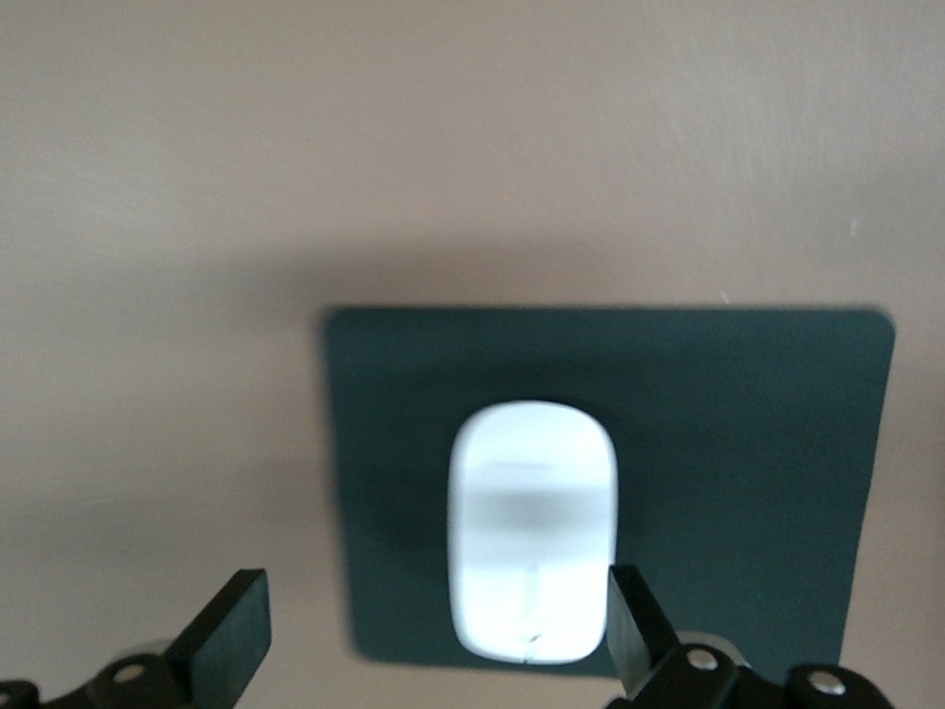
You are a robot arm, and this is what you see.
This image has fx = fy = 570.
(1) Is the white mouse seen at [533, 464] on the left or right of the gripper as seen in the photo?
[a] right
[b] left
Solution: a
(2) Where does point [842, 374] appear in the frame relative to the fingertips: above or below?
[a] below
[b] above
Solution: b
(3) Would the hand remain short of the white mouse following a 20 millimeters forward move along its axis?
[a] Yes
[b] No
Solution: a
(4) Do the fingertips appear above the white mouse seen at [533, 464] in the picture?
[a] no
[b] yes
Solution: a
